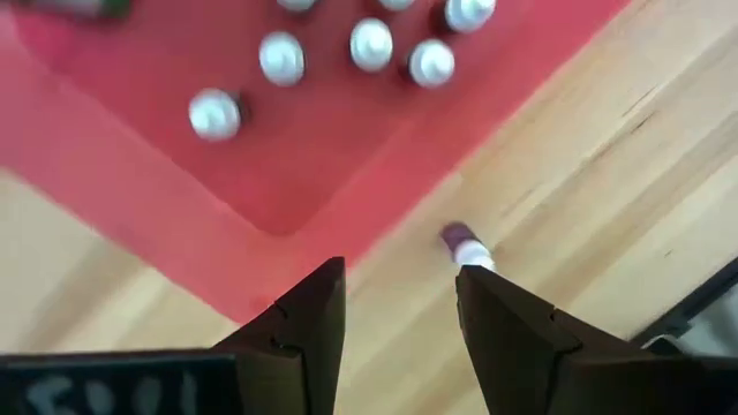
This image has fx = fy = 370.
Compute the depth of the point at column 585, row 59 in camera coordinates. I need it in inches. 8.3 in
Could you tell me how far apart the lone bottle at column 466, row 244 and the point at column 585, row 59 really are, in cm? 12.6 cm
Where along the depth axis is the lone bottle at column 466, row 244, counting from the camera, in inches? 8.4 in
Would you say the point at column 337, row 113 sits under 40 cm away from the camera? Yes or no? Yes
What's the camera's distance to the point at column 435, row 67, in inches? 6.2 in
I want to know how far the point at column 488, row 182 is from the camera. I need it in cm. 22.5 cm
